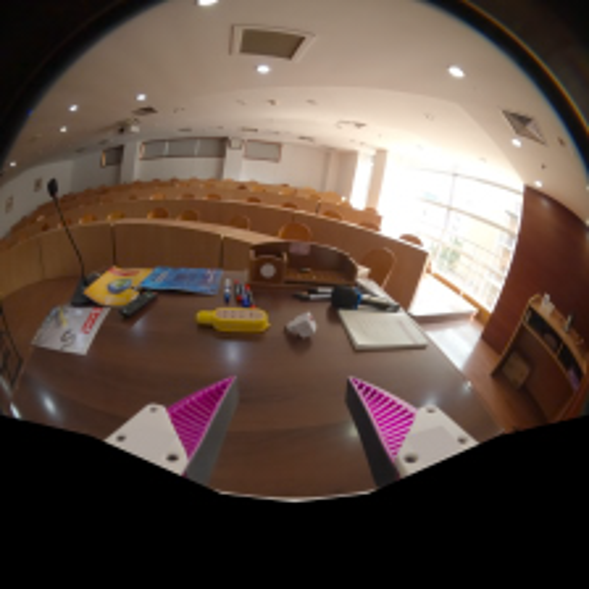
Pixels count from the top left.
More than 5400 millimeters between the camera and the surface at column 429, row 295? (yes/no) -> No
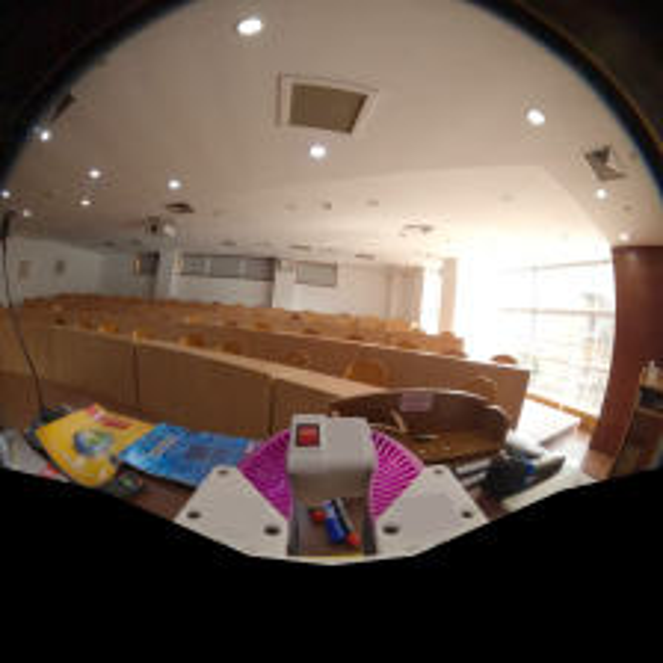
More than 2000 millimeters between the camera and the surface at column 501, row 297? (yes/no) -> Yes
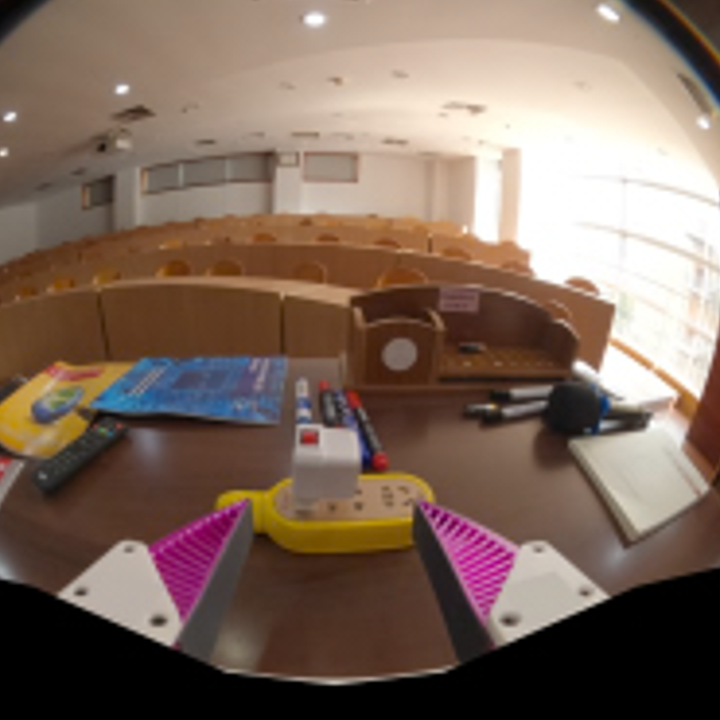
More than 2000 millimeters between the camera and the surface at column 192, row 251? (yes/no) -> Yes
